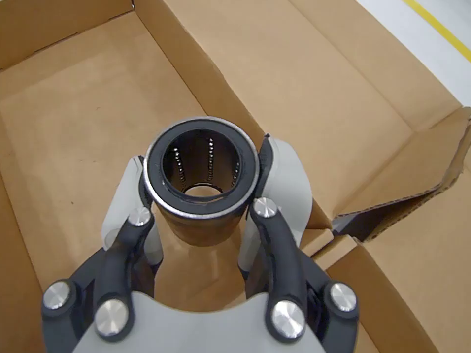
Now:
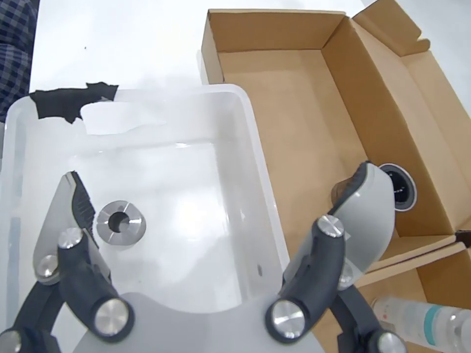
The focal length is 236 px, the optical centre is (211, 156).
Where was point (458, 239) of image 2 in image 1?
[340, 231]
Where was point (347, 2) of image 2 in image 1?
out of view
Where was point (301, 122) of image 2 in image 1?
[116, 122]
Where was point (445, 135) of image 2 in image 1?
[343, 51]
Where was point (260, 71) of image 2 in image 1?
[50, 76]
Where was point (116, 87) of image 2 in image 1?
out of view
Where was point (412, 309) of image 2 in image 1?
out of view
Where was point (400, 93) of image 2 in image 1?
[227, 28]
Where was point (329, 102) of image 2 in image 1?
[154, 77]
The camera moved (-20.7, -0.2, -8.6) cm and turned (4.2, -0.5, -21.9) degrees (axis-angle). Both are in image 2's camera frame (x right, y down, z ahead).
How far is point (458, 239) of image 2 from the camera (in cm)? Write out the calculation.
Match in image 1: (340, 231)
Lens distortion: too large to triangulate
Depth by eye ≈ 22.9 cm
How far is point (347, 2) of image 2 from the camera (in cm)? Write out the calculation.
Match in image 1: out of view, so can't triangulate
Depth by eye ≈ 45.8 cm
